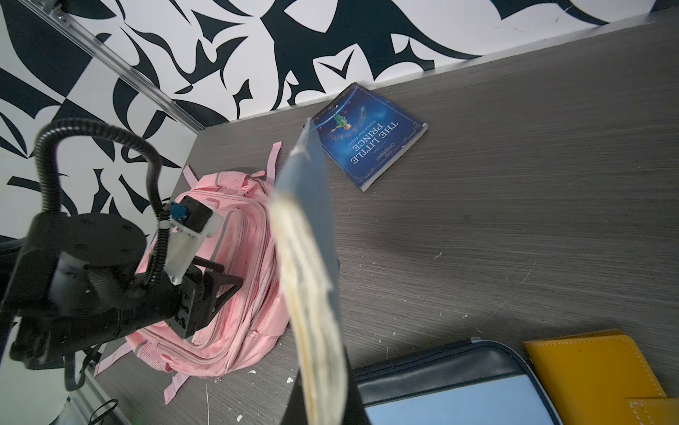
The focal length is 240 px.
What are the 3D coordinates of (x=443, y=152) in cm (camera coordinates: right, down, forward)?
(18.0, -8.8, 36.2)

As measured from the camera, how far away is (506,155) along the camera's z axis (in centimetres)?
31.8

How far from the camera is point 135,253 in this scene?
0.208m

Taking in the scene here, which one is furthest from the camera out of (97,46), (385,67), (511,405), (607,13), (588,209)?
(97,46)

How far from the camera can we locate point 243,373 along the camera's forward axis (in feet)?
1.293

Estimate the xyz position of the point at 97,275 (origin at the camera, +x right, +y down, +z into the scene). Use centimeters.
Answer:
(-17.3, 4.3, 18.1)

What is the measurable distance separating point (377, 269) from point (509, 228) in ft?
0.555

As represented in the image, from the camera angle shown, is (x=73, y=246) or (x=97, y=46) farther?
(x=97, y=46)

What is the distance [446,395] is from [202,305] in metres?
0.281

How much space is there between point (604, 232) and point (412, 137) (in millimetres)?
244

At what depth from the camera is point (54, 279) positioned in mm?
175

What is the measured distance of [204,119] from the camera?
2.674 ft

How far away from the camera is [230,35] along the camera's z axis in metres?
0.517

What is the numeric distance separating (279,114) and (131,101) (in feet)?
1.545

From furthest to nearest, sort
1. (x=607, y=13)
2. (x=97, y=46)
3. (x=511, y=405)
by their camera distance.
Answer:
(x=97, y=46) → (x=607, y=13) → (x=511, y=405)

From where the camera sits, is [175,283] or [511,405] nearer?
[511,405]

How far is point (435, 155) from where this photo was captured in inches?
14.41

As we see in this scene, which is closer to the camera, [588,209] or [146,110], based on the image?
[588,209]

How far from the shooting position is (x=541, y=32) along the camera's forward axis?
0.367 m

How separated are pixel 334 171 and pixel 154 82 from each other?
657 mm

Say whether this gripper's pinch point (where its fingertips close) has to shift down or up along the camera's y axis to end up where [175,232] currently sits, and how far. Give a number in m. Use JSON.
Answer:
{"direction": "up", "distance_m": 0.030}

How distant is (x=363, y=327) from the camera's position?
32.8cm

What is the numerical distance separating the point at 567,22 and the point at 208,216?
1.863 ft

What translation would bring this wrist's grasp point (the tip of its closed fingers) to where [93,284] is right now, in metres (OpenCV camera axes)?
(-0.177, 0.000, 0.089)

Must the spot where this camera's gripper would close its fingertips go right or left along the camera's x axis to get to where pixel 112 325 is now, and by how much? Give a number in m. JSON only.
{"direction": "left", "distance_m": 0.205}

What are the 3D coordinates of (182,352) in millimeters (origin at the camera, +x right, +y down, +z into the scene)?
(-239, 216, 399)

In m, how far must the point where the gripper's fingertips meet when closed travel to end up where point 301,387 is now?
0.028
